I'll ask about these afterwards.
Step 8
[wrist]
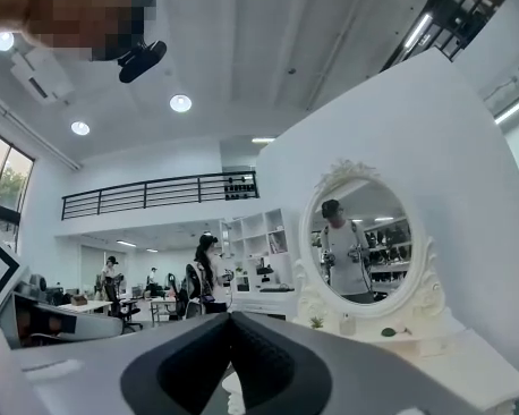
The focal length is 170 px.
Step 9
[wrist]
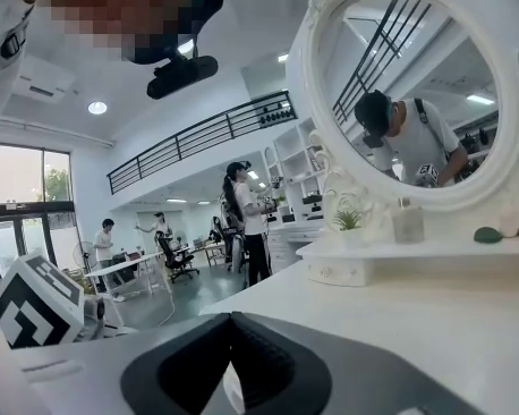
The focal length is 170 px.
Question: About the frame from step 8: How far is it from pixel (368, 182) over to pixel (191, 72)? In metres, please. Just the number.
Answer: 4.4

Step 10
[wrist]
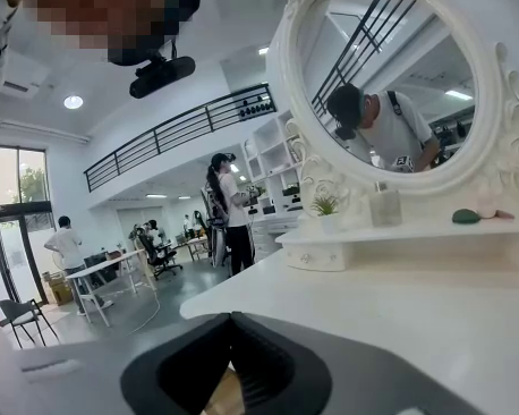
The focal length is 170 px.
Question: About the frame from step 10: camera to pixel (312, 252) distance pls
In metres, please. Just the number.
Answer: 0.4

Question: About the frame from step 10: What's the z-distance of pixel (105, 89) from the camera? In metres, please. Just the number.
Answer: 2.9

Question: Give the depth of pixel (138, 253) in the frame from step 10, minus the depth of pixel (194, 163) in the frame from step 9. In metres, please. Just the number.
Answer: -1.7

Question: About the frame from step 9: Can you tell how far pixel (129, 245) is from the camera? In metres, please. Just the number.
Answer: 4.4

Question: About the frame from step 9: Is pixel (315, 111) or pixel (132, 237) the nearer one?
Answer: pixel (315, 111)

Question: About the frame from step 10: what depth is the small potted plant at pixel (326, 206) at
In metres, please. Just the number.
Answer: 0.4

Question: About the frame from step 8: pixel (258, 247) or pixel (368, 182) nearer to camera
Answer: pixel (368, 182)

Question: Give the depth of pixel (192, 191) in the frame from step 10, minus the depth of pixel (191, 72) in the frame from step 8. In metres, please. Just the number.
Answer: 1.7

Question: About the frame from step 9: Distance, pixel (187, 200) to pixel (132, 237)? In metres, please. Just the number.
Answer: 2.3

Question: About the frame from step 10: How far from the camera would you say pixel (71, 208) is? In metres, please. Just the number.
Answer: 3.1

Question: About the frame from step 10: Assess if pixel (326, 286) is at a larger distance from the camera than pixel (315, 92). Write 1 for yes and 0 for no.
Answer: 0

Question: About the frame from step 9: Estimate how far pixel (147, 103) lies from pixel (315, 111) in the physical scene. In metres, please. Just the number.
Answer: 5.6

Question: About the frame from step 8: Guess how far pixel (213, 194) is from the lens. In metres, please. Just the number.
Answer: 4.3

